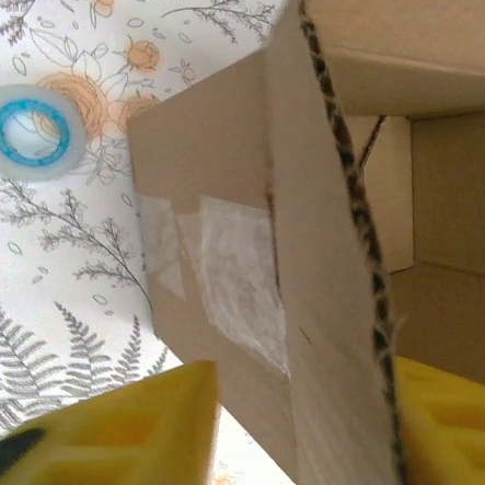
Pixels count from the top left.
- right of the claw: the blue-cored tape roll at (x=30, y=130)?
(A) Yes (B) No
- (B) No
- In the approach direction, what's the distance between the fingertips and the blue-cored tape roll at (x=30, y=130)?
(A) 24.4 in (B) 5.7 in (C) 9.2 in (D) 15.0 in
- (B) 5.7 in
